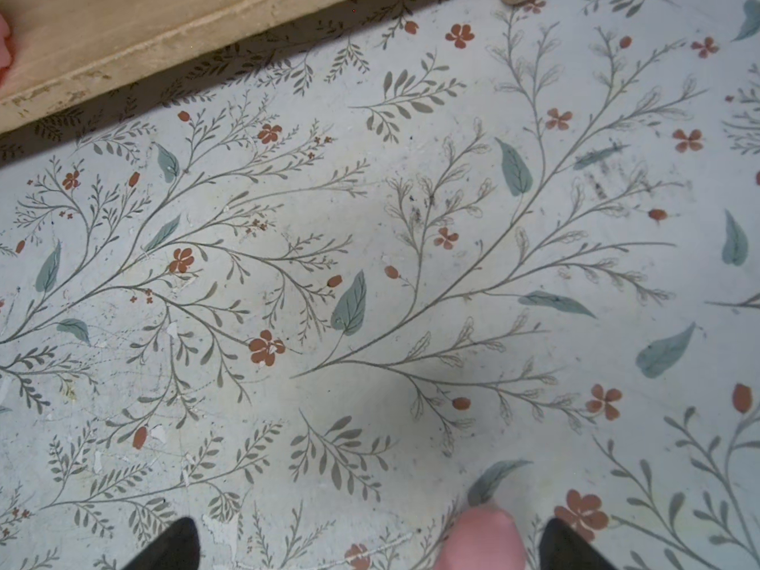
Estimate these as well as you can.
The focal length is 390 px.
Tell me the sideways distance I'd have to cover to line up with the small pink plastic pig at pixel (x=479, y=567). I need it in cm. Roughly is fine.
In the left-right direction, the small pink plastic pig at pixel (x=479, y=567) is displaced from the claw by 4 cm right.

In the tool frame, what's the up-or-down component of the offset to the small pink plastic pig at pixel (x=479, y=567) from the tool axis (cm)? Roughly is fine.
The up/down offset of the small pink plastic pig at pixel (x=479, y=567) from the tool axis, in the tool frame, is 5 cm down.

